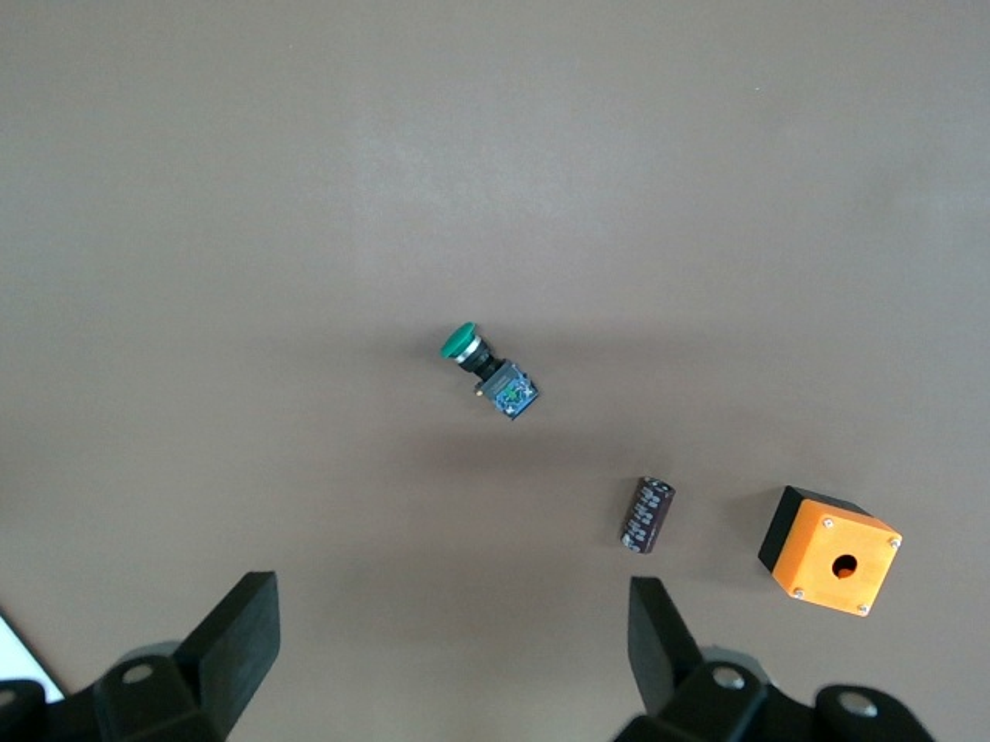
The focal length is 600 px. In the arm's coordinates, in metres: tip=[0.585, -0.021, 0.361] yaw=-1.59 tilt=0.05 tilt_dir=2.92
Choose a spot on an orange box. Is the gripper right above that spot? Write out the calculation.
Orange box: pixel (826, 549)
Going straight down, the gripper lands at: (485, 378)
Gap right in the picture: about 0.279 m
Gap up in the picture: about -0.140 m
Picture right, in the arm's axes = (cos(yaw), sin(yaw)) = (cos(-1.59), sin(-1.59)) = (-0.019, -1.000)
Picture up, in the arm's axes = (-sin(yaw), cos(yaw)) = (1.000, -0.019)
Move = gap right * picture right + gap up * picture up = 0.279 * (-0.019, -1.000) + (-0.140) * (1.000, -0.019) = (-0.145, -0.276) m
New position = tip + move = (0.585, -0.021) + (-0.145, -0.276) = (0.440, -0.297) m
Length of the move = sqrt((-0.145)^2 + (-0.276)^2) = 0.312 m
Lined up (within 0.02 m)? 0.312 >= 0.02, so no
